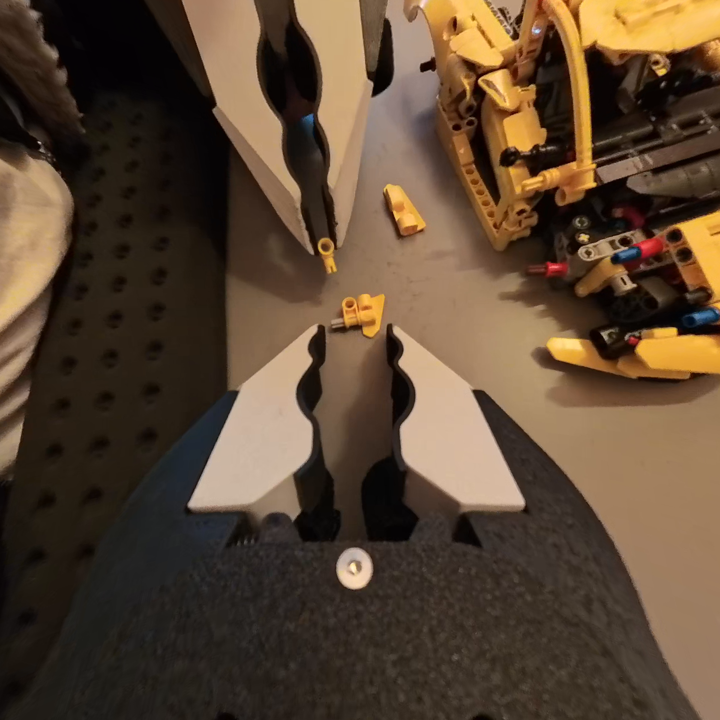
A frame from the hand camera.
Question: Tell which is farther away: the surface at column 44, row 373 or the surface at column 555, row 174.
Answer: The surface at column 44, row 373.

Question: Does the surface at column 189, row 173 lie farther from the camera than the surface at column 459, row 478? (yes/no)
Answer: Yes.

Question: From this vantage point, how far off is the surface at column 591, row 18? Roughly is fine. Write numbers in words.
Answer: Four inches.

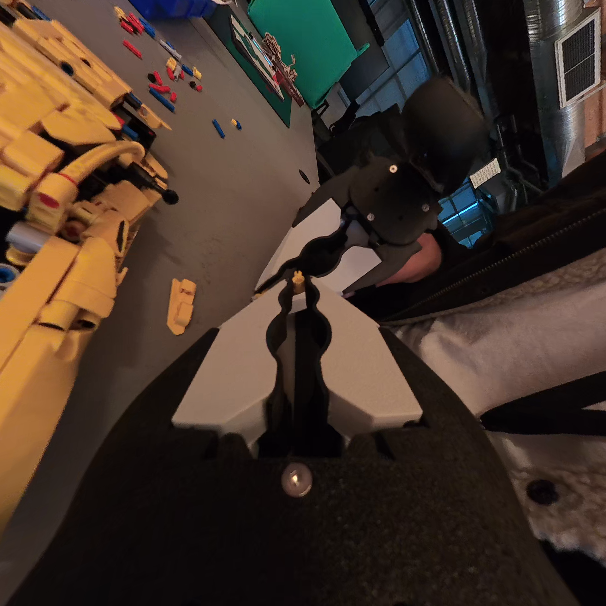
Question: Tell which is farther away: the surface at column 497, row 166 or the surface at column 605, row 460.
Answer: The surface at column 497, row 166.

Question: Does the surface at column 105, row 109 lie farther from the camera than the surface at column 521, row 127? (yes/no)
Answer: No.

Question: From this vantage point, how far off is the surface at column 289, row 421? Roughly is fine. Write numbers in words.
Answer: Eight inches.

